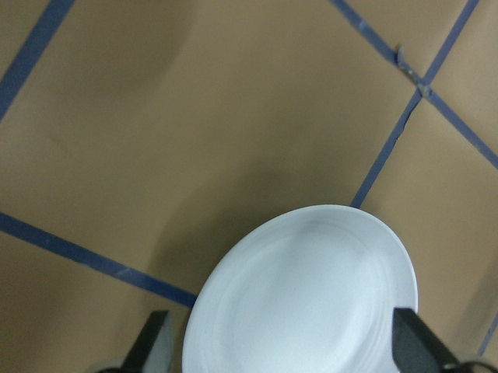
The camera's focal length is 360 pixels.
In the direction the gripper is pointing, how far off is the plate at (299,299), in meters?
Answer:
0.127m
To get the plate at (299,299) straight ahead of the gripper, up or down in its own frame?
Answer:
Down
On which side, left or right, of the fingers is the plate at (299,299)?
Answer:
Right
